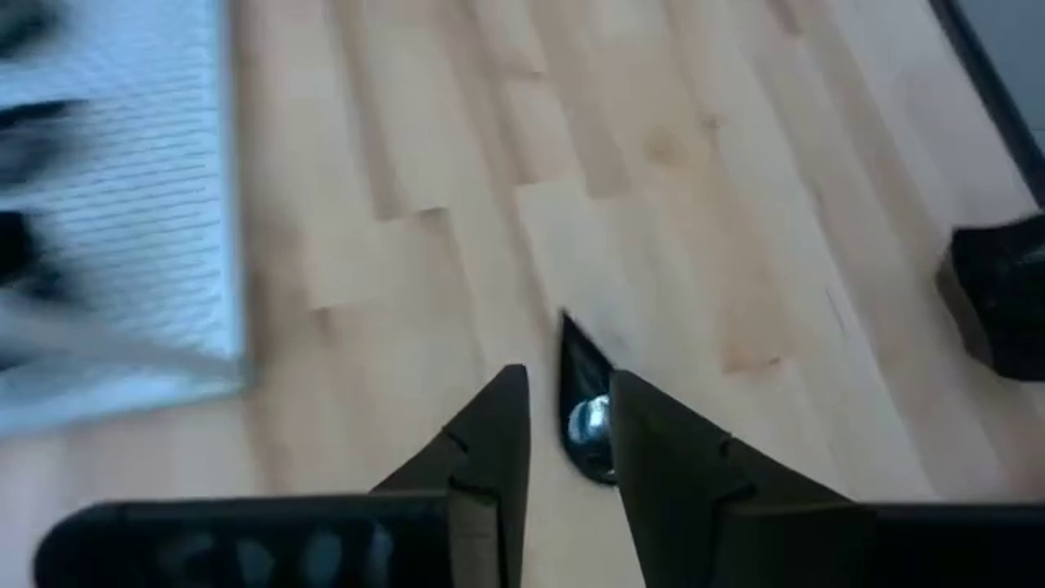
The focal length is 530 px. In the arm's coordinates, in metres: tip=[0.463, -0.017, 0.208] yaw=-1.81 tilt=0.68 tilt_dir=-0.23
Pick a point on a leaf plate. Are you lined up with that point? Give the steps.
Leaf plate: pixel (583, 420)
Where the gripper would land if it went straight down: (551, 446)
Offset right in the picture ≈ 0.018 m
Offset up in the picture ≈ 0.013 m
Picture right, in the arm's axes = (cos(yaw), sin(yaw)) = (cos(-1.81), sin(-1.81)) = (-0.237, -0.972)
Picture up, in the arm's axes = (-sin(yaw), cos(yaw)) = (0.972, -0.237)
Move = offset right × picture right + offset up × picture up = 0.018 × (-0.237, -0.972) + 0.013 × (0.972, -0.237) = (0.008, -0.021) m
Goal = tip + move = (0.463, -0.017) + (0.008, -0.021) = (0.471, -0.038) m
Distance to move = √(0.008² + (-0.021)²) = 0.022 m
Lined up (within 0.02 m)? 0.022 ≥ 0.02, so no
